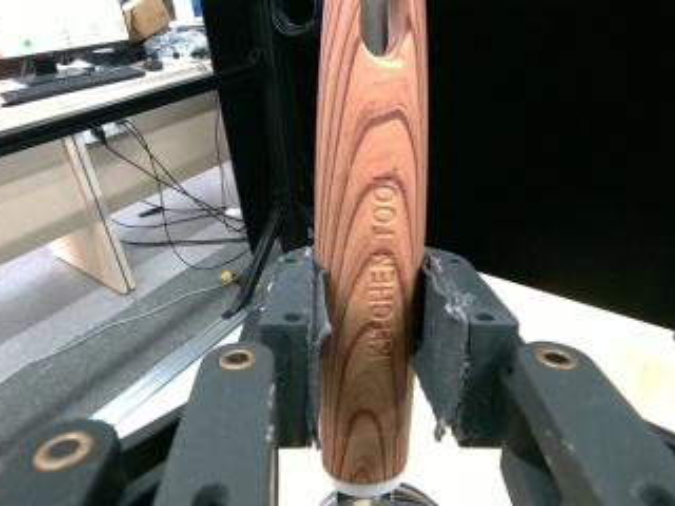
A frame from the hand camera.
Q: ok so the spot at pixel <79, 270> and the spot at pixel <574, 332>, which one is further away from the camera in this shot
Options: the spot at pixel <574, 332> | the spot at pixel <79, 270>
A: the spot at pixel <79, 270>
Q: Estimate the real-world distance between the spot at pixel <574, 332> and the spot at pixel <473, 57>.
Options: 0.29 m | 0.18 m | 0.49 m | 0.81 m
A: 0.49 m
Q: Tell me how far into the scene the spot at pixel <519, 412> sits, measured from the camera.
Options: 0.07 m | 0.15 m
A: 0.07 m
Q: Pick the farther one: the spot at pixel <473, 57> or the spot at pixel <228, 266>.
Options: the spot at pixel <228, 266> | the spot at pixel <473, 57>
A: the spot at pixel <228, 266>
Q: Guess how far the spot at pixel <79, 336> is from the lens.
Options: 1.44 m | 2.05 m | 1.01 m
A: 1.44 m
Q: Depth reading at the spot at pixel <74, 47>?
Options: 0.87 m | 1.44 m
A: 1.44 m
